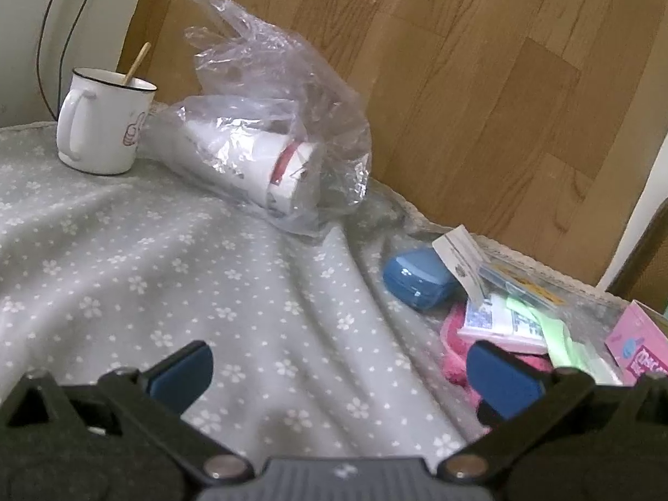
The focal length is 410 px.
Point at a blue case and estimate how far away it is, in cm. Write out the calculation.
Pixel: (418, 279)
Opposite edges: (399, 254), (437, 305)
Size in pixels = sqrt((437 - 399)**2 + (305 - 254)**2) = 64 px
Physical size ~ 5.1 cm
Depth = focal length * physical size / size in pixels = 410 * 5.1 / 64 = 32.7 cm
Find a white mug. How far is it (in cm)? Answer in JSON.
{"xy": [103, 114], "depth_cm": 28.7}
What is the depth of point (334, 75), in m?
0.407
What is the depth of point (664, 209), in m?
0.452
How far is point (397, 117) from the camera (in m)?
0.462
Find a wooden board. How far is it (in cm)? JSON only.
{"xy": [519, 54], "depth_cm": 41.4}
